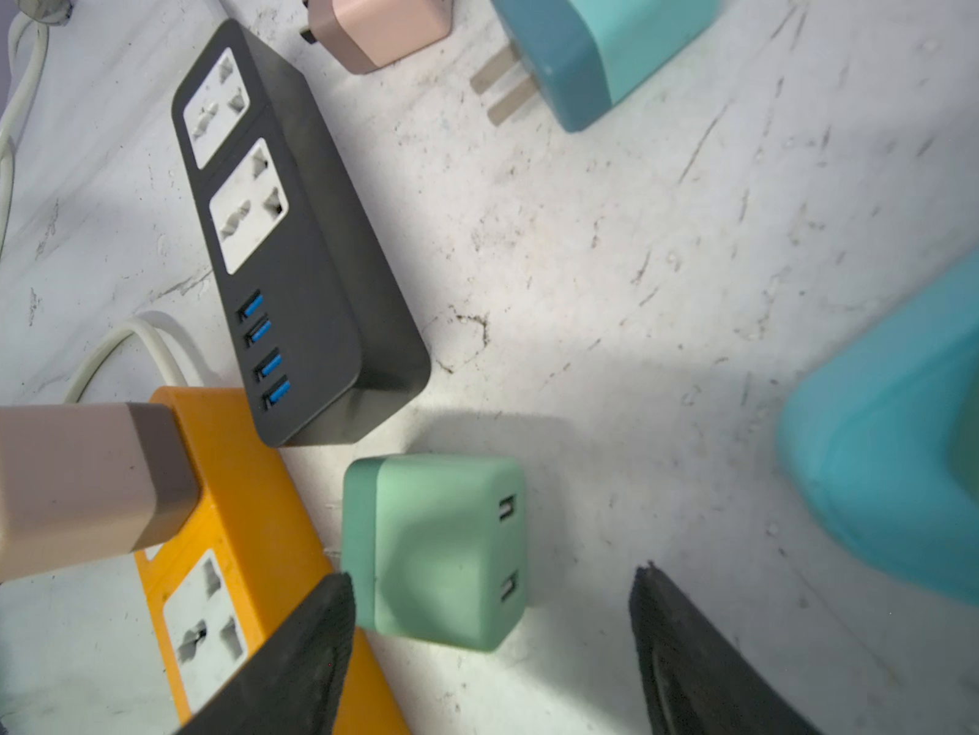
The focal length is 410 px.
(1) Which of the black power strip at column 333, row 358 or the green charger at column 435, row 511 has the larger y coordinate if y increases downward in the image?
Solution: the green charger
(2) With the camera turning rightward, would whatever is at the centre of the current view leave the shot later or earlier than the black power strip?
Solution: later
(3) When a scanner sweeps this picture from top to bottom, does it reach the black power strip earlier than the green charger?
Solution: yes
